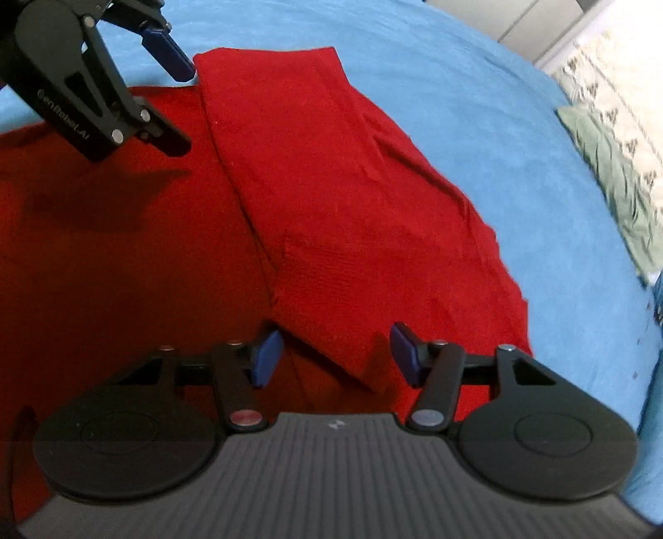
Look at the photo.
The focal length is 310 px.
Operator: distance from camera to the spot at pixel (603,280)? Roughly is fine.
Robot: About 34 centimetres.
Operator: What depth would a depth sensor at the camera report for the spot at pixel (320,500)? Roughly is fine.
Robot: About 4 centimetres.
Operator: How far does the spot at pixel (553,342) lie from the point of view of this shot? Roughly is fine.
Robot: About 22 centimetres.
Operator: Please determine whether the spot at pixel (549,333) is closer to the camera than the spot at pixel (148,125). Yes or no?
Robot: No.
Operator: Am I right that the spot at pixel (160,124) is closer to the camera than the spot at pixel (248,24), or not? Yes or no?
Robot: Yes.
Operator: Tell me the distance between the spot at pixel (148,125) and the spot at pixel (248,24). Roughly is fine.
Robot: About 19 centimetres.
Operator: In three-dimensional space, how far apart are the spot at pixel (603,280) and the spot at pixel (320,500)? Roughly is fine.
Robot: About 50 centimetres.
